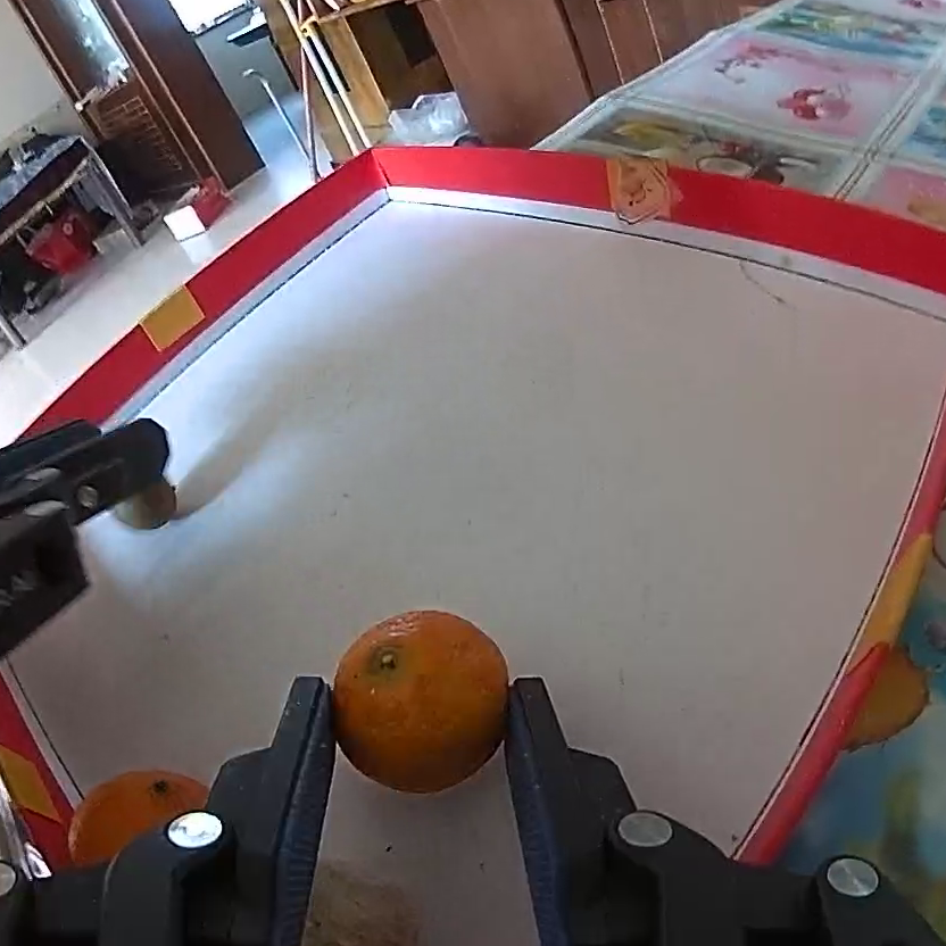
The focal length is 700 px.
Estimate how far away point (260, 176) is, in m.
3.16
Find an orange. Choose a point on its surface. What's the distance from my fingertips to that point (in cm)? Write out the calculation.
Where the fingertips would meet: pixel (422, 708), depth ≈ 12.9 cm
Orange: pixel (421, 688), depth ≈ 10.6 cm
Forward = object depth - fingertip depth = 10.6 - 12.9 = -2.3 cm
Right of the fingertips ≈ 0.0 cm
Down from the fingertips ≈ -1.0 cm
Straight-line distance = √(forward² + right² + down²) = √((-2.3)² + 0.0² + (-1.0)²) = 2.5 cm
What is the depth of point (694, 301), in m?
0.19
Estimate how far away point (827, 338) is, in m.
0.17
